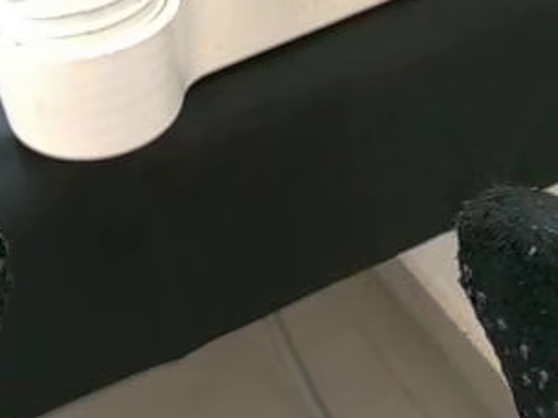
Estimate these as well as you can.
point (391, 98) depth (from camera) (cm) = 25.3
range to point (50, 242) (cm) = 21.3
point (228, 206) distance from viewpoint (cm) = 23.8
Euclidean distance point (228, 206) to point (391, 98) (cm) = 6.6
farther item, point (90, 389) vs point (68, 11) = point (90, 389)
